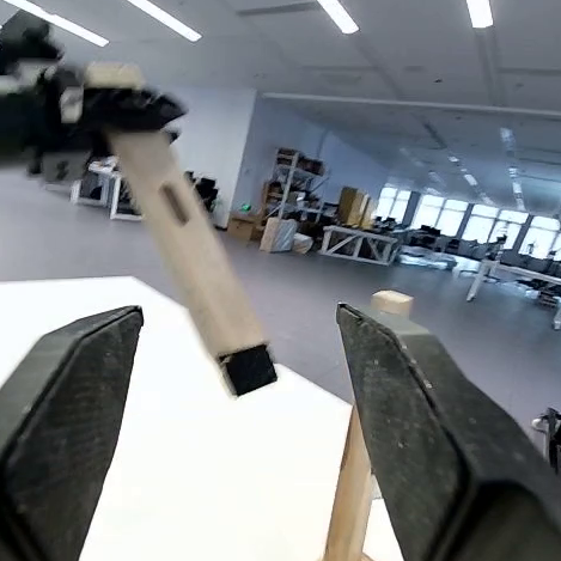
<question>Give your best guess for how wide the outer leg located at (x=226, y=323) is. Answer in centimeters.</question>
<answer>Around 3.3 centimeters</answer>
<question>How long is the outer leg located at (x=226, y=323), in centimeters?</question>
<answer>Around 16.9 centimeters</answer>
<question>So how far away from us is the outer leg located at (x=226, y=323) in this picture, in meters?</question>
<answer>Around 0.210 meters</answer>
